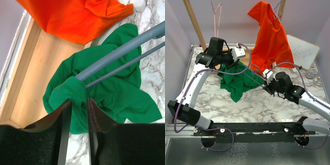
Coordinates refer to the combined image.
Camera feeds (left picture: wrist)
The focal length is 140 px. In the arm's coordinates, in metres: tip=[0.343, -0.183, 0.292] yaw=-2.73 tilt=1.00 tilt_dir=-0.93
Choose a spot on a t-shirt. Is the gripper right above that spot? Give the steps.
T-shirt: pixel (118, 93)
Going straight down, the gripper lands at: (111, 98)
Gap right in the picture ≈ 0.021 m
Gap up in the picture ≈ 0.014 m
Picture right, in the arm's axes = (cos(yaw), sin(yaw)) = (cos(-2.73), sin(-2.73)) = (-0.916, -0.400)
Picture up, in the arm's axes = (-sin(yaw), cos(yaw)) = (0.400, -0.916)
Move = gap right * picture right + gap up * picture up = 0.021 * (-0.916, -0.400) + 0.014 * (0.400, -0.916) = (-0.014, -0.021) m
Goal = tip + move = (0.343, -0.183) + (-0.014, -0.021) = (0.329, -0.204) m
Distance to move = sqrt((-0.014)^2 + (-0.021)^2) = 0.025 m
Lined up (within 0.02 m)? 0.025 >= 0.02, so no
